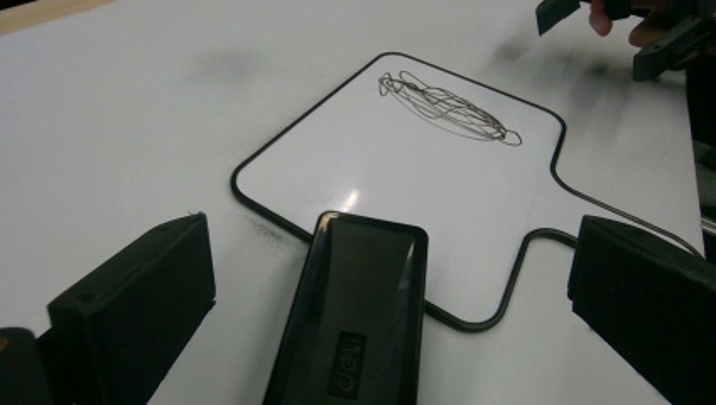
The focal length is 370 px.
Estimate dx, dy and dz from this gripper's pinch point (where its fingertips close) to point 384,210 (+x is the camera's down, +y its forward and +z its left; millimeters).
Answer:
(-3, 93, -5)

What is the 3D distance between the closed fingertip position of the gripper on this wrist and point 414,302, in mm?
40

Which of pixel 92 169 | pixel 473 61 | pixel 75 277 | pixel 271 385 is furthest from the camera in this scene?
pixel 473 61

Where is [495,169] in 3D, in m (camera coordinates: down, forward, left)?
(-0.022, 0.238, -0.089)

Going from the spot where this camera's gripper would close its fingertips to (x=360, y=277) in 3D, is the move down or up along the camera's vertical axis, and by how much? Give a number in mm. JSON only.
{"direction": "down", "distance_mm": 21}

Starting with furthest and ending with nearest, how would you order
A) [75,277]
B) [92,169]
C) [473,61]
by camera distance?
[473,61] > [92,169] > [75,277]

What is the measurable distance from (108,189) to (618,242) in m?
0.230

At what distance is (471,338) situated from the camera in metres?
0.166

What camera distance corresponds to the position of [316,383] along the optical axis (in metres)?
0.117

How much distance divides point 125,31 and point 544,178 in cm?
35.3

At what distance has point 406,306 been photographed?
136mm

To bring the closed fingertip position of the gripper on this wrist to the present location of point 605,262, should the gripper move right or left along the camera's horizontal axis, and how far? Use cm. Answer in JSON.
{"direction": "right", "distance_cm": 4.3}

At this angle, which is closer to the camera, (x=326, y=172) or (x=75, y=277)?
(x=75, y=277)

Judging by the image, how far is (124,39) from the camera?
303mm

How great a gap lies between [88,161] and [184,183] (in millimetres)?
60

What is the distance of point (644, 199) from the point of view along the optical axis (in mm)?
239

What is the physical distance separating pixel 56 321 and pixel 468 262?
17.0 centimetres

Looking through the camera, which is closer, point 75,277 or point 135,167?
point 75,277

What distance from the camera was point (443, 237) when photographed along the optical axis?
0.198 metres

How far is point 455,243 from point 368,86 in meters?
0.150

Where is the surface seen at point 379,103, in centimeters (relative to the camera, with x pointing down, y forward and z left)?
(-7.4, 27.3, -1.5)

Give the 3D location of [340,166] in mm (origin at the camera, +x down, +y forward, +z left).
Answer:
(-23, 226, 11)

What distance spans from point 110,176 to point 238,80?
0.390 ft

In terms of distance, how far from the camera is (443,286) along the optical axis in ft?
0.587

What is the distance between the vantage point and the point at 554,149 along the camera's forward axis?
0.848ft

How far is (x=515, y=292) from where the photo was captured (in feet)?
0.599

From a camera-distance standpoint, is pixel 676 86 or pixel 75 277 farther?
pixel 676 86
